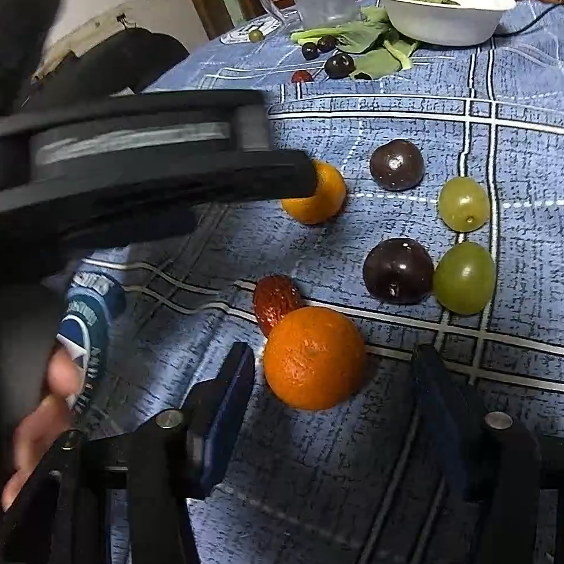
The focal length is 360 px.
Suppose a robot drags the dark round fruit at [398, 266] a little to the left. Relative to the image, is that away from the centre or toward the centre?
toward the centre
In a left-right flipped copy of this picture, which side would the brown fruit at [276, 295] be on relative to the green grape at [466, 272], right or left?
right
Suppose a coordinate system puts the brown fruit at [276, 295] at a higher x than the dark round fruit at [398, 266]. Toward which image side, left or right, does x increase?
left
